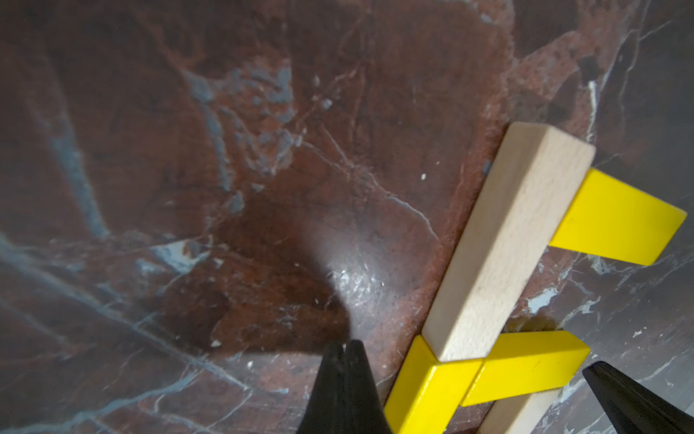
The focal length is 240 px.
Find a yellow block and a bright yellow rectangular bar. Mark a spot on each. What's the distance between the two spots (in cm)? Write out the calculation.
Yellow block: pixel (618, 223), depth ≈ 10.3 cm
Bright yellow rectangular bar: pixel (432, 384), depth ≈ 10.4 cm
Gap in the image plane ≈ 10.2 cm
Depth gap = 10.4 − 10.3 = 0.1 cm
Total distance = √(gap in the image plane² + depth gap²) = √(10.2² + 0.1²) = 10.2 cm
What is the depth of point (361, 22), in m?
0.061
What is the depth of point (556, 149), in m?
0.077
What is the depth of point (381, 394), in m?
0.122
